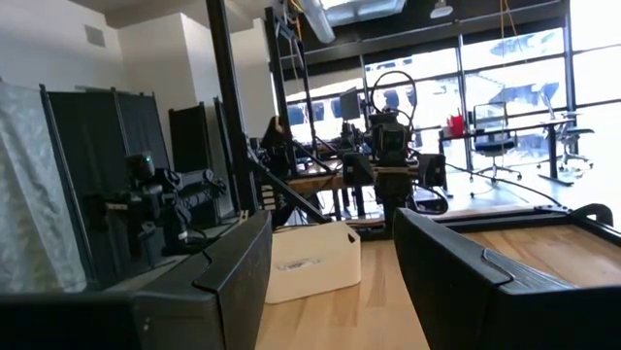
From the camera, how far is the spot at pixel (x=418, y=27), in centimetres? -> Approximately 480.1 centimetres
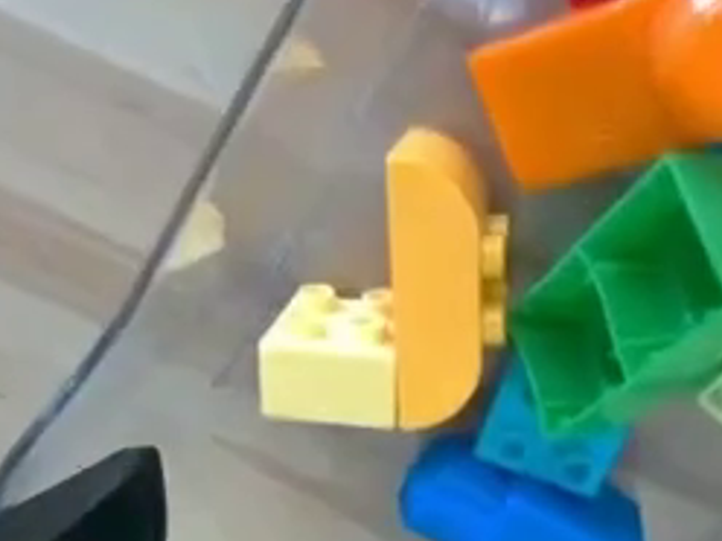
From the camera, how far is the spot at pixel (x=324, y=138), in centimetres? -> Approximately 23.6 centimetres
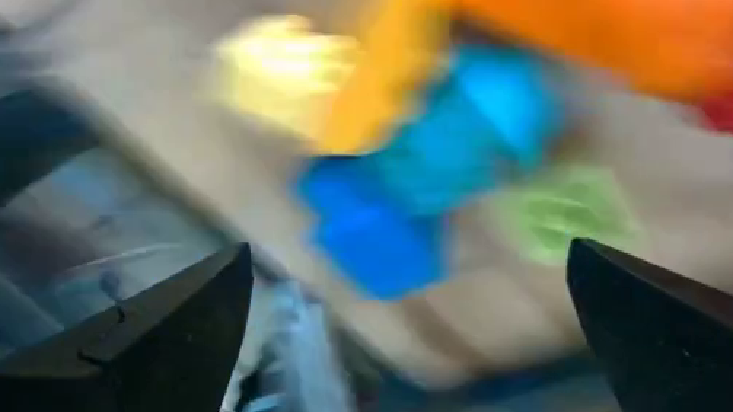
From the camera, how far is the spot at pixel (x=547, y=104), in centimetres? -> Approximately 12.8 centimetres
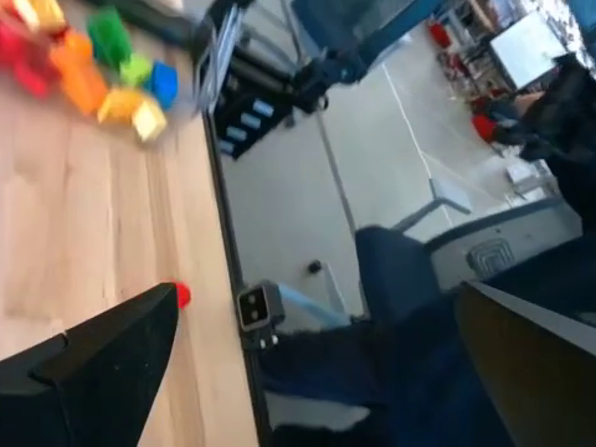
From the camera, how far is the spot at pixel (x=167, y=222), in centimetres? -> Approximately 45.5 centimetres
